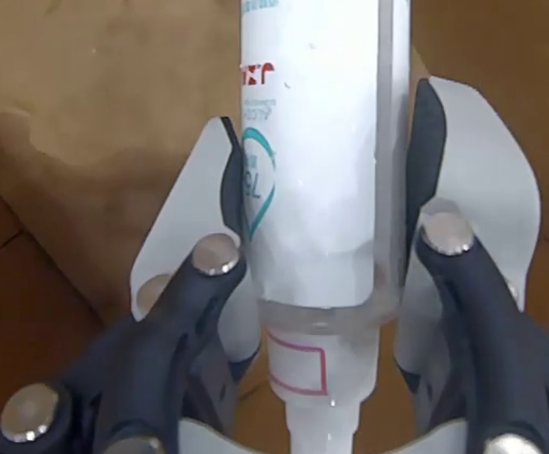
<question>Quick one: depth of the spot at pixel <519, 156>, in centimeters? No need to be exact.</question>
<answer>9 cm</answer>
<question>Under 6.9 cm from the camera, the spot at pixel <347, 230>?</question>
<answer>no</answer>
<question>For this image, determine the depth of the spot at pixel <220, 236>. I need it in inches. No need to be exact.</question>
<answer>4 in</answer>
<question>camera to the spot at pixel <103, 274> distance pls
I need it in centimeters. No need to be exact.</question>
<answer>29 cm</answer>
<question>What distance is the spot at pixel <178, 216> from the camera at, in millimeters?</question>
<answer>105 mm</answer>
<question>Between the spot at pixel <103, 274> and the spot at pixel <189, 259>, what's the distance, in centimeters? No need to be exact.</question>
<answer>21 cm</answer>
